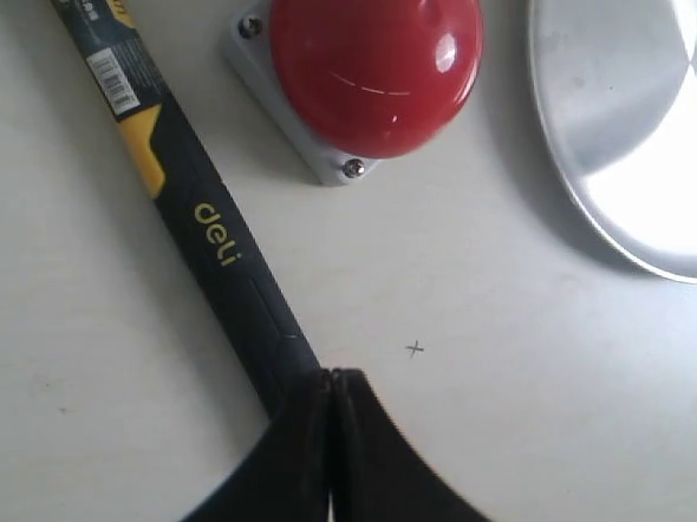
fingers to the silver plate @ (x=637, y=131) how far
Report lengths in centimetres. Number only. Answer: 29.7
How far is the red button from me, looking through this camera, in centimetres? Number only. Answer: 21.2
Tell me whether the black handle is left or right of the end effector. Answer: left
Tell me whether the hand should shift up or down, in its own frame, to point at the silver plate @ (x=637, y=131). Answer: up
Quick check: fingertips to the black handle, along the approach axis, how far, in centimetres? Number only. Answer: 12.1
